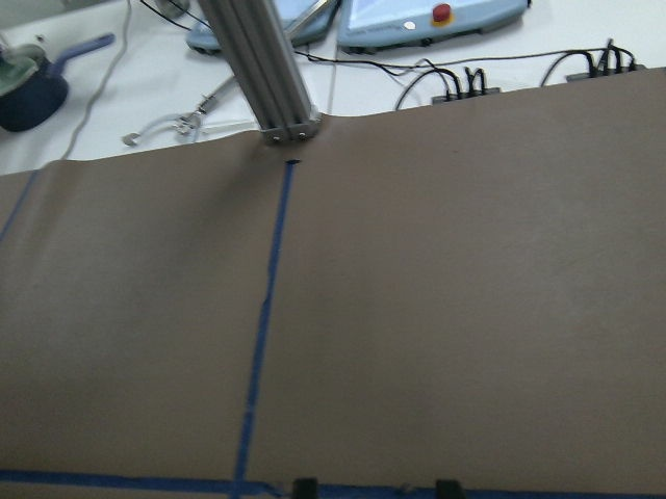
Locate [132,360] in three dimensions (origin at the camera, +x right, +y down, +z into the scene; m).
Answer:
(-0.196, 0.109, 0.467)

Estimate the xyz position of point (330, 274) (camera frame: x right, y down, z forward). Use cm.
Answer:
(-0.4, 2.6, 45.9)

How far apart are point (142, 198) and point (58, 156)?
1.322 feet

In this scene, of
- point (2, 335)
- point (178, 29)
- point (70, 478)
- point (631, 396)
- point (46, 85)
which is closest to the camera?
point (631, 396)

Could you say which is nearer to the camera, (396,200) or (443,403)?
(443,403)

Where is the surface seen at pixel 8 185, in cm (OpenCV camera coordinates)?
(-46.6, -8.9, 68.7)

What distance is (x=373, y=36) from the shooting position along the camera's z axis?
2.542 ft

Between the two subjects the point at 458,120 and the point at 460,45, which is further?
the point at 460,45

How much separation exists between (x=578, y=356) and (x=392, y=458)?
15.9 cm

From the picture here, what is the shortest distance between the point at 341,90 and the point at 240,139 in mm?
237

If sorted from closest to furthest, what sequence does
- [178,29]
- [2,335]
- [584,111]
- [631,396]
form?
[631,396] < [584,111] < [2,335] < [178,29]

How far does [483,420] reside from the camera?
1.165 ft

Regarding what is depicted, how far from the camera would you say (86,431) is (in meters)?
0.44

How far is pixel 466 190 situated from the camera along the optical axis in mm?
469

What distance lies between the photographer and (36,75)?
3.006 feet

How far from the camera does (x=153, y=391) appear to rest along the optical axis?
443 millimetres

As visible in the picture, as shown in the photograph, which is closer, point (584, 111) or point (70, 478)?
point (70, 478)

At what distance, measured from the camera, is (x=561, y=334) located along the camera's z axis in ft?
1.23

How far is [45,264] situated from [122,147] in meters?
0.33

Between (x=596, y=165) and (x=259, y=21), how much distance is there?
1.119 feet

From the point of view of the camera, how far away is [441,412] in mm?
366

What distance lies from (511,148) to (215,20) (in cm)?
31.1

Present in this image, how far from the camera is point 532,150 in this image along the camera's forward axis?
0.47 m
